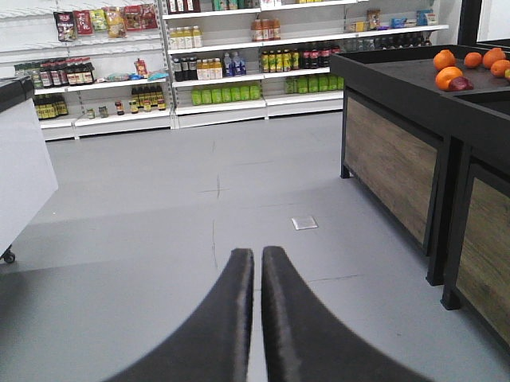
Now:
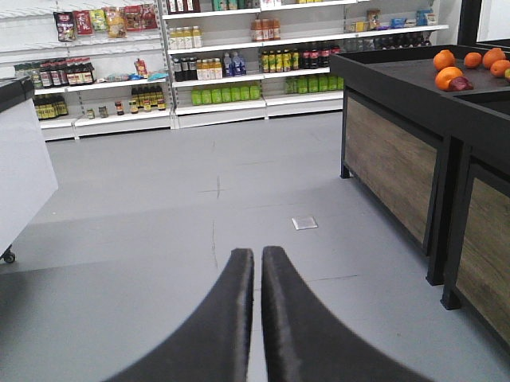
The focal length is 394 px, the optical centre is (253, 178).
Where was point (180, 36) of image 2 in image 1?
[180, 36]
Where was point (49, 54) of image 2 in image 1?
[49, 54]
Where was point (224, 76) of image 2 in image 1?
[224, 75]
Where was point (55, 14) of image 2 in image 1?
[55, 14]
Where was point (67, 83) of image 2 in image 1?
[67, 83]
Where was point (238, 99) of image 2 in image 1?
[238, 99]
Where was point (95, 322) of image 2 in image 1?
[95, 322]
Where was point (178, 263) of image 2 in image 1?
[178, 263]
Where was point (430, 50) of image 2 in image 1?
[430, 50]
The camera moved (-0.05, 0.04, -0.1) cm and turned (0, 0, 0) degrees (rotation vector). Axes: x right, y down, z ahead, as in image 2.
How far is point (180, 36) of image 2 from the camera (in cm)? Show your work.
Match in image 1: (180, 36)
Lens distortion: small
Corrected for the turn = (180, 36) rotated by (0, 0, 0) degrees = (180, 36)
Parallax in x = 180 - 180 = 0 px, too small to triangulate
Estimated depth ≈ 369.6 cm
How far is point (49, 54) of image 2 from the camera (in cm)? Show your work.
Match in image 1: (49, 54)
Lens distortion: small
Corrected for the turn = (49, 54) rotated by (0, 0, 0) degrees = (49, 54)
Parallax in x = 49 - 49 = 0 px, too small to triangulate
Estimated depth ≈ 393.3 cm
